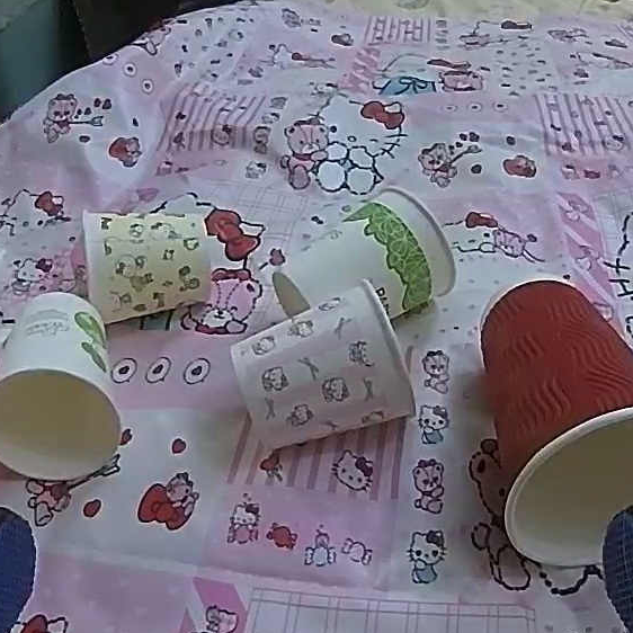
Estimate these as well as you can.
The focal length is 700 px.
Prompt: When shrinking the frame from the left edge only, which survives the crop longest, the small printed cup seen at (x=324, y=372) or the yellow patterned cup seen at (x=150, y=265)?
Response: The small printed cup

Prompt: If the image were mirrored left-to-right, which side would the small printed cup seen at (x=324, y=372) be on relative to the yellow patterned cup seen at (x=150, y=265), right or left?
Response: Left

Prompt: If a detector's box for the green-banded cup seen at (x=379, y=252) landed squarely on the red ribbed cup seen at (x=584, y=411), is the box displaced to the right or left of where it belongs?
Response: Right

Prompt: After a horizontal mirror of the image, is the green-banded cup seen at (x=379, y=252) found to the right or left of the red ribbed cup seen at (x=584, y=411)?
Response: Right

